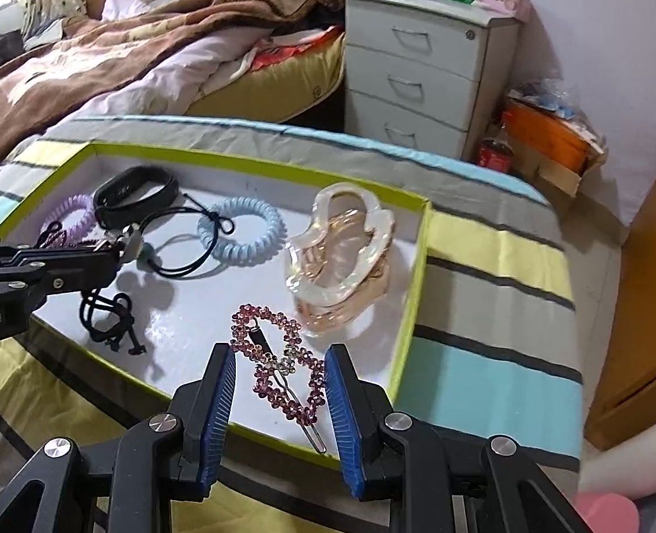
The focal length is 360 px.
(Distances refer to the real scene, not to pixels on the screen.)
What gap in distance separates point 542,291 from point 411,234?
97 mm

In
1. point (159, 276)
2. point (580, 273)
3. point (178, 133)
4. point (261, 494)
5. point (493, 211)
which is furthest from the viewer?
point (580, 273)

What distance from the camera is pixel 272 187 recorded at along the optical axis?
0.750 feet

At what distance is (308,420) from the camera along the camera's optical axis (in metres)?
0.115

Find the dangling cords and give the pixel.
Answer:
[112, 321]

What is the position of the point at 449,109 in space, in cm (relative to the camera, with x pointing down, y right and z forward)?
(-39.0, 31.7, 79.7)

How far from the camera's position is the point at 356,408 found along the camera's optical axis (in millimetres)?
86

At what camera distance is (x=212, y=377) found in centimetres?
9.5

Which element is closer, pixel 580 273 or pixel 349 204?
pixel 349 204

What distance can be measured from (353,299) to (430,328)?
0.171 feet

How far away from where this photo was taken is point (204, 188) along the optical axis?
0.244 metres

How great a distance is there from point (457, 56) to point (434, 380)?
0.798 m

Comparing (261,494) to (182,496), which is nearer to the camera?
(182,496)

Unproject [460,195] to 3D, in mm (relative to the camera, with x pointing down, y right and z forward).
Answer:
(-54, 104, 259)

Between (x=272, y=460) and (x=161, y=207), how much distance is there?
0.590 ft

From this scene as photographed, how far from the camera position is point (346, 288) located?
15.3 cm

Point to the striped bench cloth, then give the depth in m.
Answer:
(481, 283), 0.204 m

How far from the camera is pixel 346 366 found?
0.106 meters

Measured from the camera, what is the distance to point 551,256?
22.3 cm
